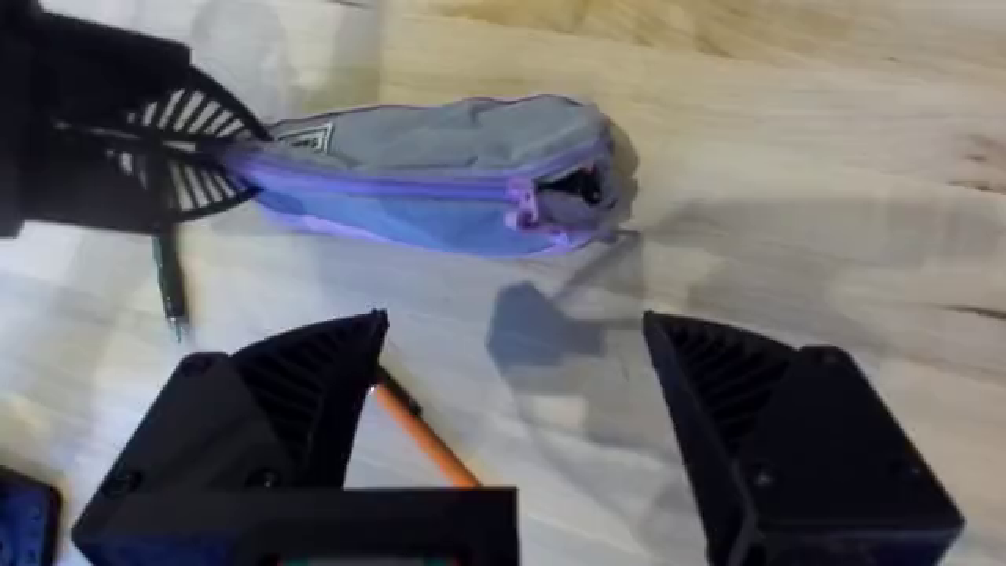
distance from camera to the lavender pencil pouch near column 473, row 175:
0.253m
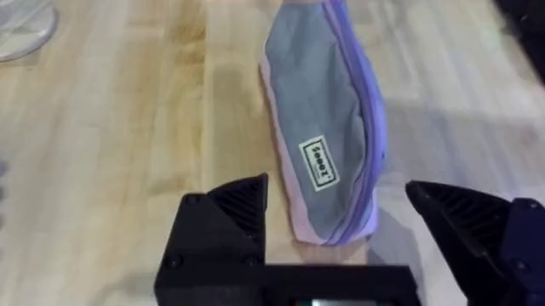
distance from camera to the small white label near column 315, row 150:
0.226m
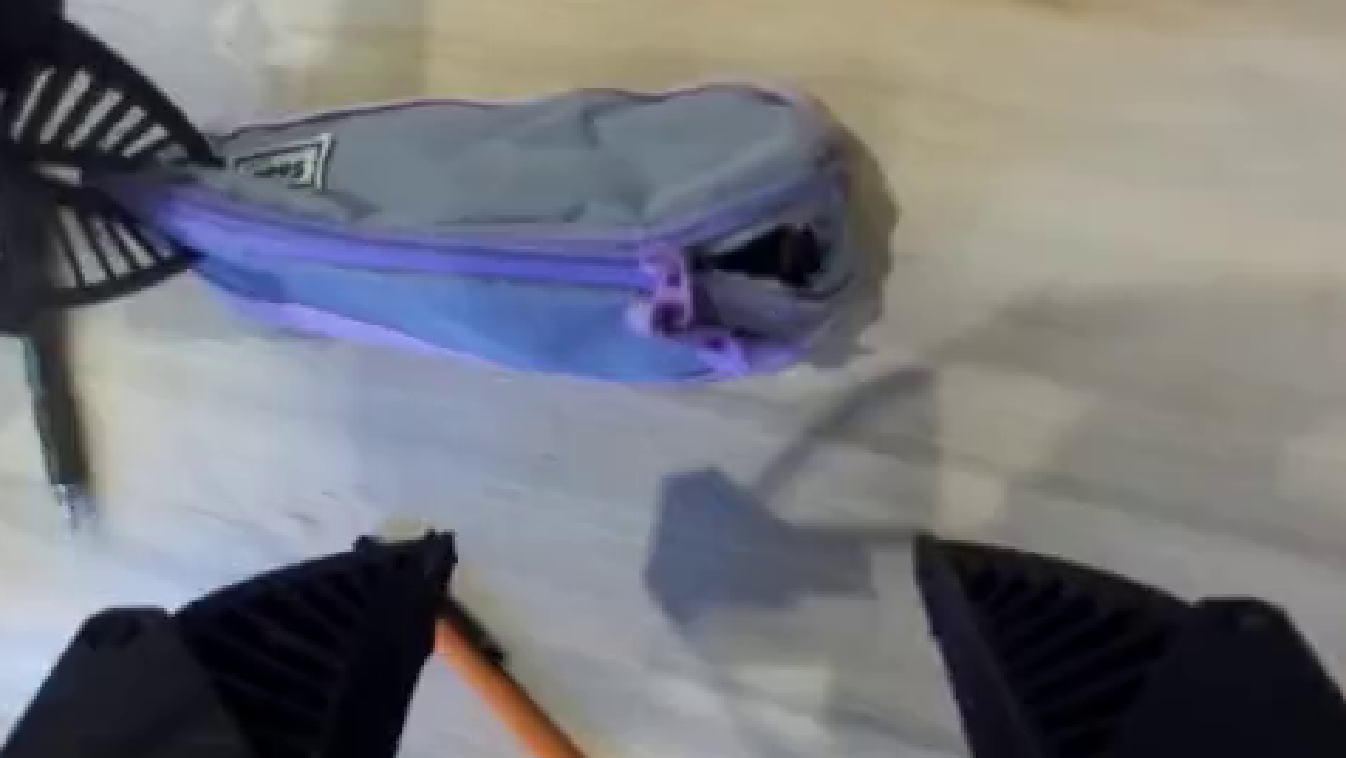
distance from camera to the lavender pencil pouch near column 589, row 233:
0.251m
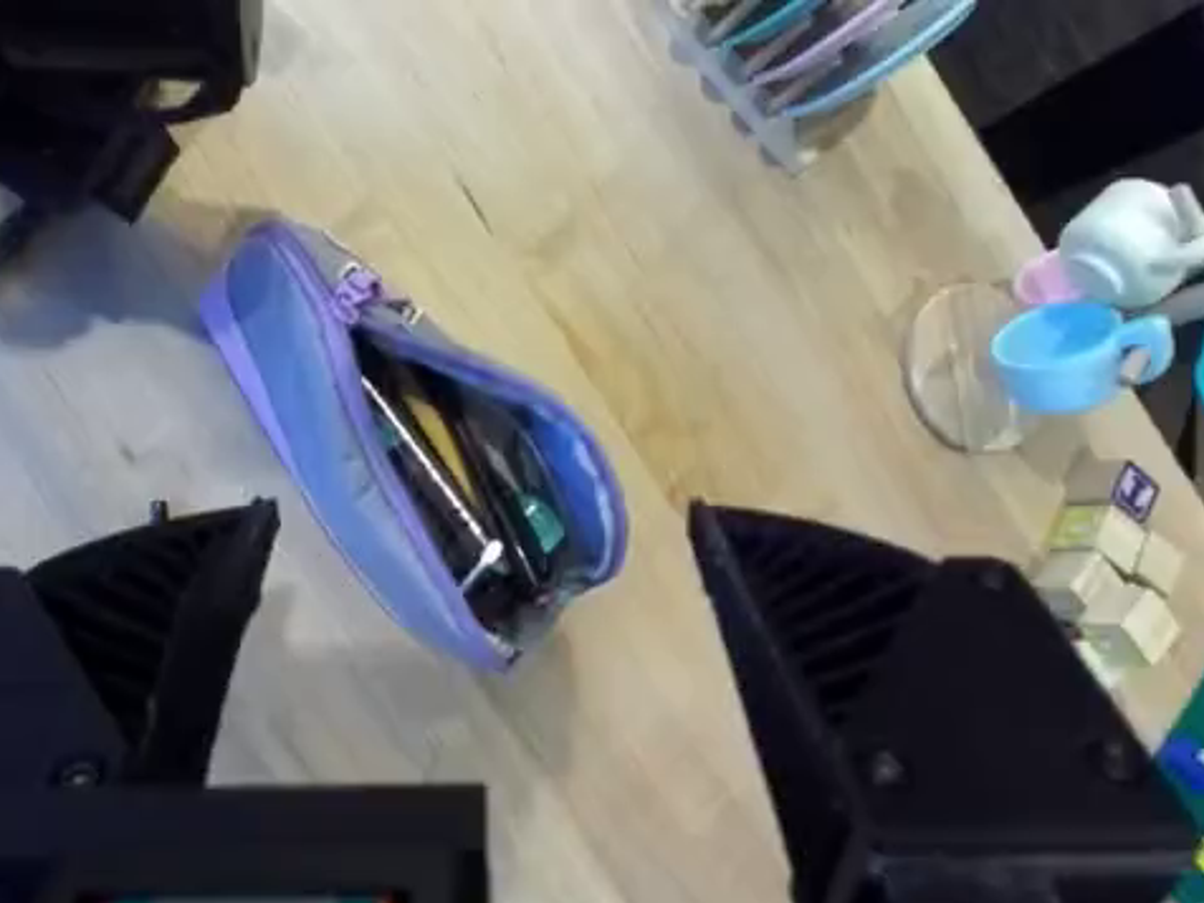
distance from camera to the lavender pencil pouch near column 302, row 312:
0.365m
